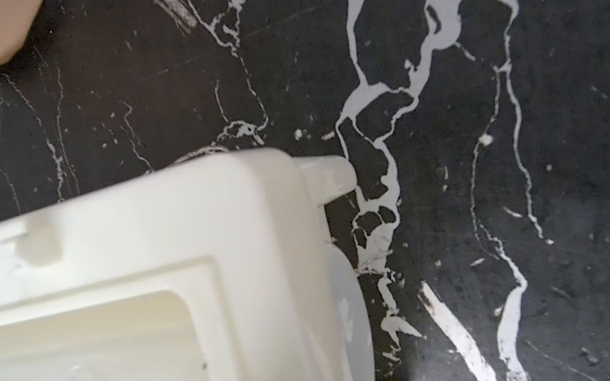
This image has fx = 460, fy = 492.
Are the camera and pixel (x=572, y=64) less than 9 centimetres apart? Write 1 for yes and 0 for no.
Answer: 0
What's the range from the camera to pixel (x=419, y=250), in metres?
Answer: Somewhere near 0.146 metres.
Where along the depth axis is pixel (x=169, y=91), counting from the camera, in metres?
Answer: Estimated at 0.172 metres.
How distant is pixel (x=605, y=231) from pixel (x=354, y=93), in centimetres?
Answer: Straight line: 8.6 centimetres.
